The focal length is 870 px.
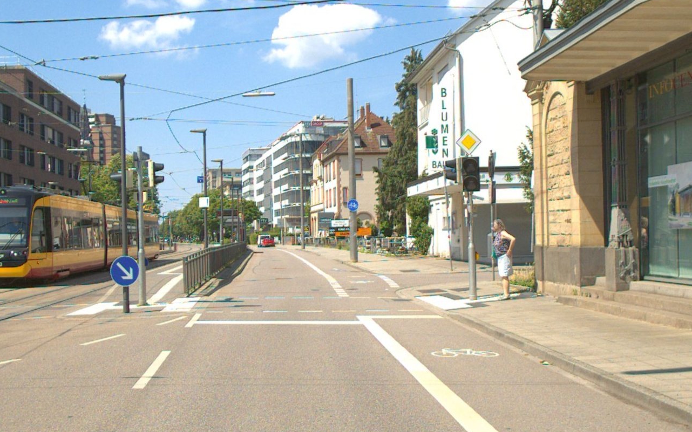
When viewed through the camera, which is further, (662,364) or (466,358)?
(466,358)

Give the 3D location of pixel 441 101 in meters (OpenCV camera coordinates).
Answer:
(4.54, -5.24, 42.10)

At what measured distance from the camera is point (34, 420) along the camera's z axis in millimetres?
7341

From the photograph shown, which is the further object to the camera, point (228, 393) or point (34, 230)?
point (34, 230)

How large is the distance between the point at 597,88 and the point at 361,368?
29.8 ft

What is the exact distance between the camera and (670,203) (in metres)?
14.8

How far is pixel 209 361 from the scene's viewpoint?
11.0 meters

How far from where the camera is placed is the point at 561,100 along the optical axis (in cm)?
1871

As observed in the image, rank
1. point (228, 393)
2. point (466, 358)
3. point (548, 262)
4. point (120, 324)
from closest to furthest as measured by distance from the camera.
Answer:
1. point (228, 393)
2. point (466, 358)
3. point (120, 324)
4. point (548, 262)

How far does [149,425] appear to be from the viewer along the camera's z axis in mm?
7155

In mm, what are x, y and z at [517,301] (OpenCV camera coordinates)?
(3664, 1749, 18871)

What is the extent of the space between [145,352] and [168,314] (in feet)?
18.4

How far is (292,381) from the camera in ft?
31.3

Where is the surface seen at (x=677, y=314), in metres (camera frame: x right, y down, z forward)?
(4.98, 1.41, 13.46)

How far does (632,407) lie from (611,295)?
25.2 feet

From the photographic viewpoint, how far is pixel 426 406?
818 cm

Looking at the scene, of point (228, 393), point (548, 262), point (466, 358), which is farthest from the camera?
point (548, 262)

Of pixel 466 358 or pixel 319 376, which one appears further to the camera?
pixel 466 358

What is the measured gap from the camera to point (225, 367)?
34.6ft

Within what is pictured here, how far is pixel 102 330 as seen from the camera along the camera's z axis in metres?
14.6

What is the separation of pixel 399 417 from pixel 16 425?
130 inches

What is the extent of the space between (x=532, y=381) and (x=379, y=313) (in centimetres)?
804

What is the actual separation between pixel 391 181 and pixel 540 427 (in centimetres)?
6357
